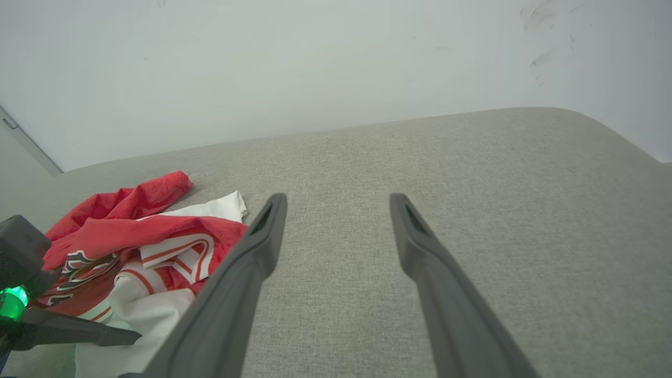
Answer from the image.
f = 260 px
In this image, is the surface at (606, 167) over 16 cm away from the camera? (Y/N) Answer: Y
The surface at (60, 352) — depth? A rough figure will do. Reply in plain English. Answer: From the lens, the surface at (60, 352) is about 21 cm away.
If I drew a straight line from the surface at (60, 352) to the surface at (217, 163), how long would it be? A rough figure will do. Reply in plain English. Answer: The distance of the surface at (60, 352) from the surface at (217, 163) is about 28 cm.
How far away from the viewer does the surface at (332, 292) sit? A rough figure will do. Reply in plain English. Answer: The distance from the camera to the surface at (332, 292) is 20 cm.
